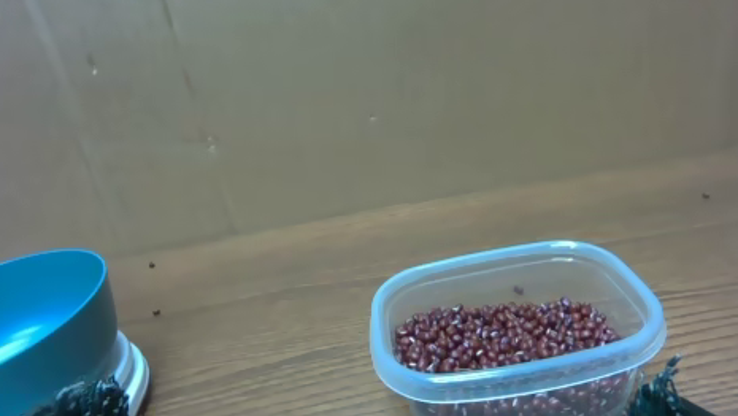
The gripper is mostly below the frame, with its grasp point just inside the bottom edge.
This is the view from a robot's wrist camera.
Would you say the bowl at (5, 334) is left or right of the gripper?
left
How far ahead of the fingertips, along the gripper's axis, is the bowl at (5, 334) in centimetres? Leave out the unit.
25.3
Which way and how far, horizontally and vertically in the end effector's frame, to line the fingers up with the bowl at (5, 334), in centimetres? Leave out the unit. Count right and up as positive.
[-29.5, -17.7]
